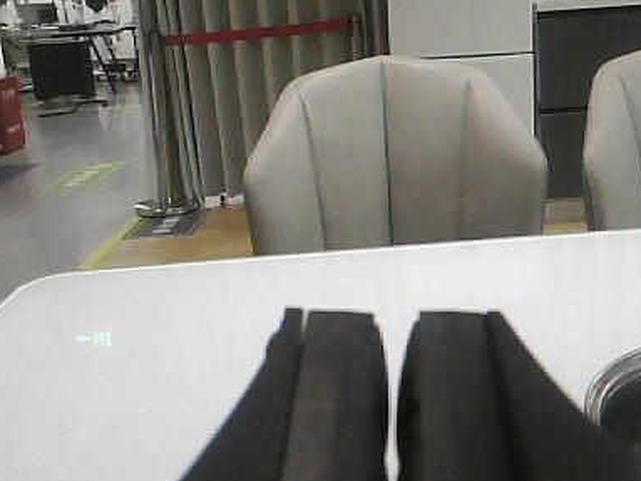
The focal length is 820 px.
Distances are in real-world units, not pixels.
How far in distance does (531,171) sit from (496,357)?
3.881 feet

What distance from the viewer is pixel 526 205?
4.088 feet

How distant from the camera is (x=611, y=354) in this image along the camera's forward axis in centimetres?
61.6

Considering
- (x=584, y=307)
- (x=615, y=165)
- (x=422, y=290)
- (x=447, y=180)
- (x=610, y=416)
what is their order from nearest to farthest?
1. (x=610, y=416)
2. (x=584, y=307)
3. (x=422, y=290)
4. (x=615, y=165)
5. (x=447, y=180)

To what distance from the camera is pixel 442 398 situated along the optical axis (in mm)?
96

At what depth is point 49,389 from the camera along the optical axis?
642mm

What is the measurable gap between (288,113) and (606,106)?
0.51m

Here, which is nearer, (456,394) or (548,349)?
(456,394)

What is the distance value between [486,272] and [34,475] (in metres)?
0.45

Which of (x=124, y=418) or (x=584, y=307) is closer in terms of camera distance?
(x=124, y=418)

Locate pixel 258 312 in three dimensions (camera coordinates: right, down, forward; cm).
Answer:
(-5.5, 6.4, 75.5)

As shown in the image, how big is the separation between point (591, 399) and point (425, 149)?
0.99 metres

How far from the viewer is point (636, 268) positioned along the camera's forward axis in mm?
777

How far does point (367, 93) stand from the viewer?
1360 millimetres

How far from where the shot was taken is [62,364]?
2.238 feet

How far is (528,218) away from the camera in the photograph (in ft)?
4.09

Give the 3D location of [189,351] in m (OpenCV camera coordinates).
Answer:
(-0.105, 0.088, 0.688)

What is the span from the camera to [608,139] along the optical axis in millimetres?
1234

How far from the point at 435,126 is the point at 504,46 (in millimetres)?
1924

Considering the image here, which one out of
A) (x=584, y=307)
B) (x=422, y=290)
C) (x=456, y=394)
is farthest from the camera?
(x=422, y=290)

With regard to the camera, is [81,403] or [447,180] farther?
[447,180]

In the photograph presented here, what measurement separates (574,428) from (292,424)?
0.097ft

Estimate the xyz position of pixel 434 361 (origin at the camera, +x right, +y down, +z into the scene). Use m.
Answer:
(0.014, 0.015, 0.103)
